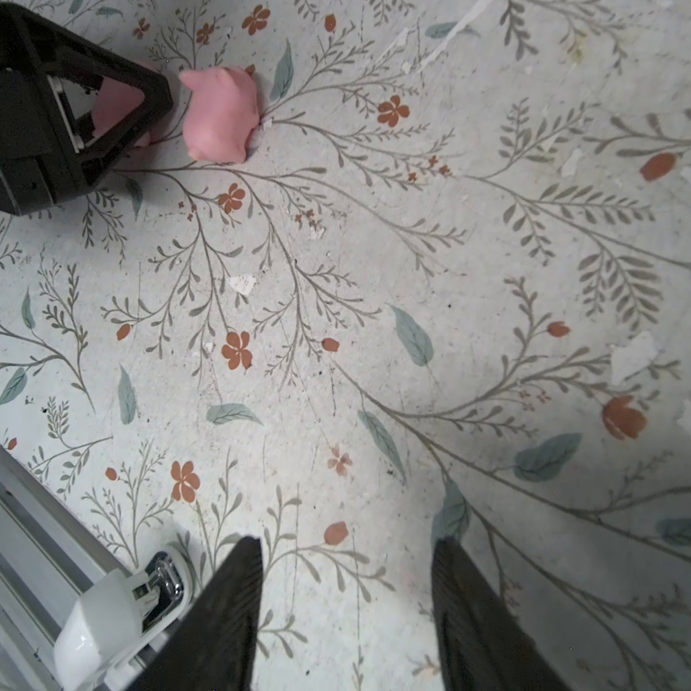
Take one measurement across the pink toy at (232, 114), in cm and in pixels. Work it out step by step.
Real size ≈ 3.4 cm
Edge pixels: (185, 116), (258, 113)
Size in the image = √((258 − 185)² + (116 − 113)²) = 73 px
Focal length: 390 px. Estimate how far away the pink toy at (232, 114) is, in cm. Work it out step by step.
Depth = focal length × real size ÷ size in the image = 390 × 3.4 ÷ 73 = 18.2 cm
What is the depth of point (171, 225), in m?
0.212
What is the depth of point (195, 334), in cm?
19.5
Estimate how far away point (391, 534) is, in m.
0.145
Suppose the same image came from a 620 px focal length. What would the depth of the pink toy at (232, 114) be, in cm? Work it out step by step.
Depth = focal length × real size ÷ size in the image = 620 × 3.4 ÷ 73 = 28.9 cm
